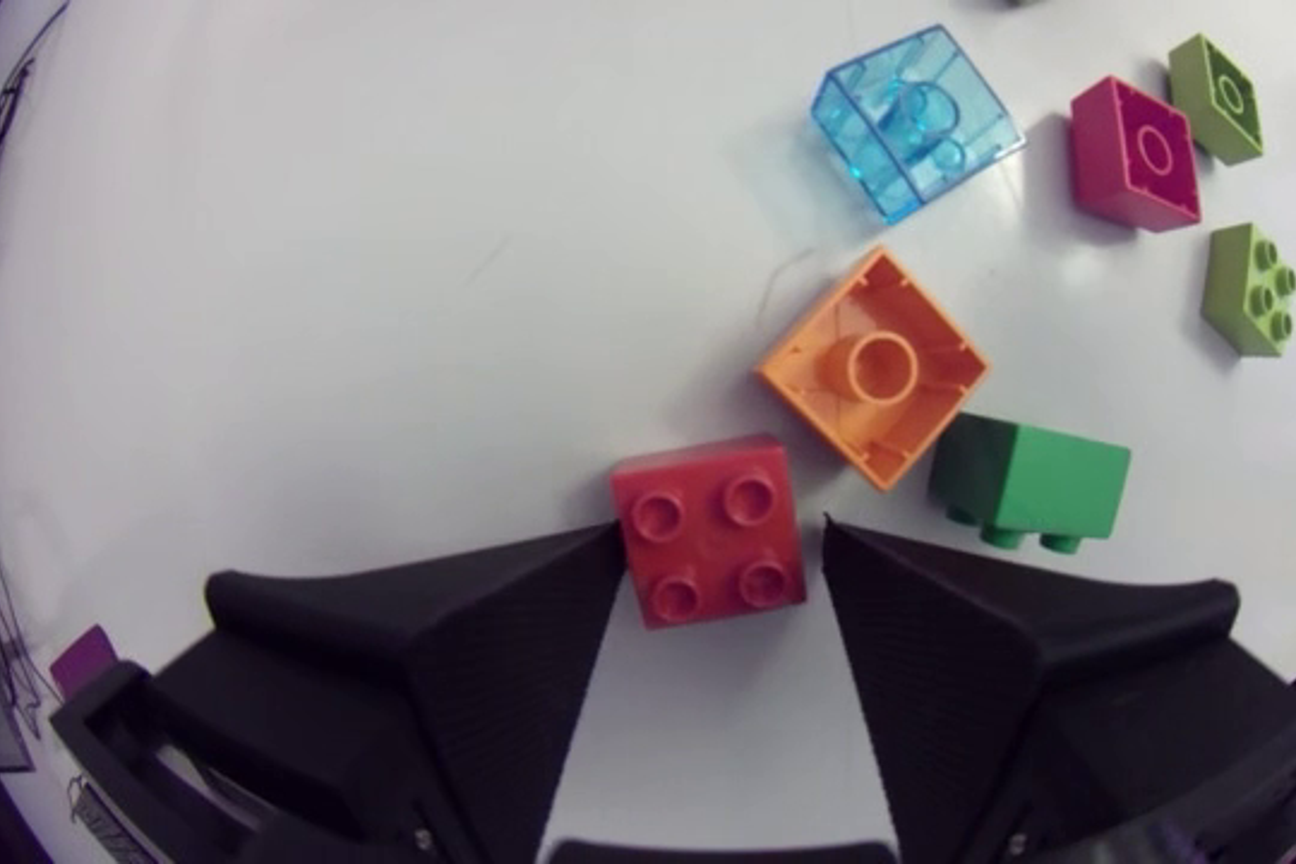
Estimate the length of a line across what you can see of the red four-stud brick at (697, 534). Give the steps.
Physical size ~ 3.1 cm
Opposite edges: (625, 547), (795, 517)
Apparent size = sqrt((795 - 625)**2 + (547 - 517)**2) = 173 px
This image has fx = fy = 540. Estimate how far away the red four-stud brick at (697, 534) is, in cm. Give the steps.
Depth = focal length * physical size / apparent size = 540 * 3.1 / 173 = 9.7 cm
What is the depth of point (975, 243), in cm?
11.3
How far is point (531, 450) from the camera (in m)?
0.111
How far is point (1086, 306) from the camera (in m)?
0.115
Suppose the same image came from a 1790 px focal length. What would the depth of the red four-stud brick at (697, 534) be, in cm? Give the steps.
Depth = focal length * physical size / apparent size = 1790 * 3.1 / 173 = 32.1 cm
